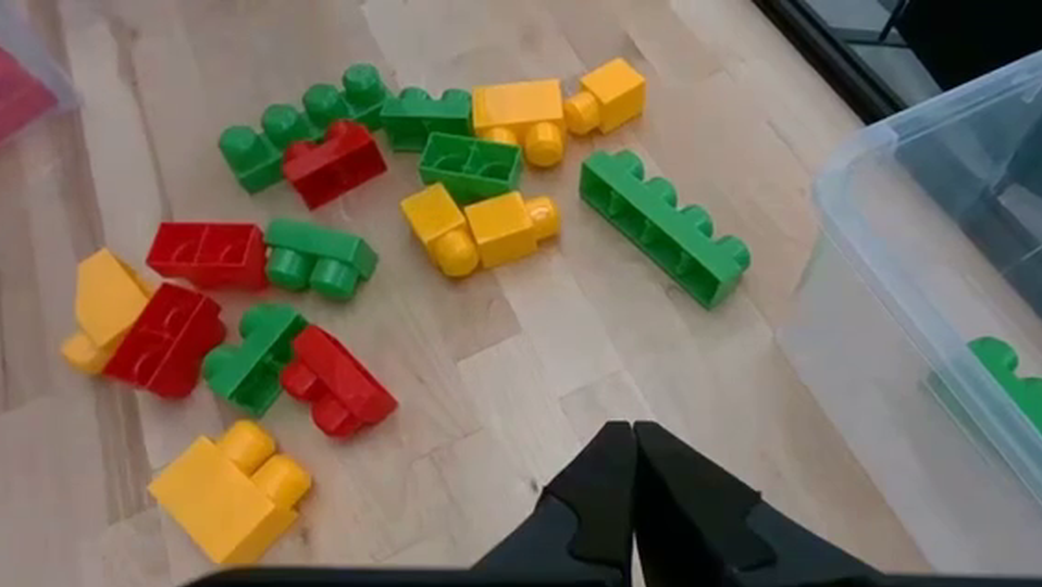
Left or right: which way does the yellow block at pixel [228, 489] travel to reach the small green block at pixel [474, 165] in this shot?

Right

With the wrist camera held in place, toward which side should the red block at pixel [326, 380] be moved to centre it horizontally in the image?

Right

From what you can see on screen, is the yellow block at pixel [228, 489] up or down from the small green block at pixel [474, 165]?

Down

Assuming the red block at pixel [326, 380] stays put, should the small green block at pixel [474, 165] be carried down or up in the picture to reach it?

Down

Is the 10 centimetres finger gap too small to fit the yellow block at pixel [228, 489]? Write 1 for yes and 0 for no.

0

